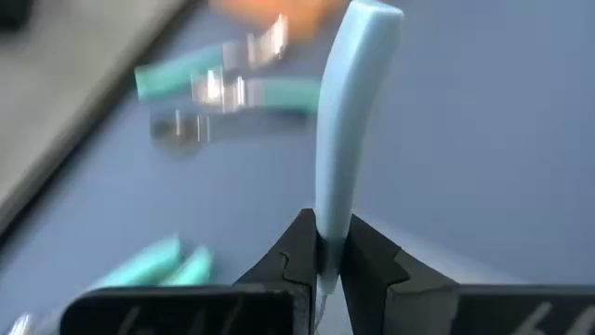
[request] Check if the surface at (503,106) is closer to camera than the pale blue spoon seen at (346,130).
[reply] no
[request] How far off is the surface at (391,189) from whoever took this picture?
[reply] 0.291 metres
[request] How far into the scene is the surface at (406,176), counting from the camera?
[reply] 0.294 metres
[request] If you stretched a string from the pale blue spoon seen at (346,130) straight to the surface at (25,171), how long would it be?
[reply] 0.434 metres
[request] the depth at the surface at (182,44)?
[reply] 0.404 metres
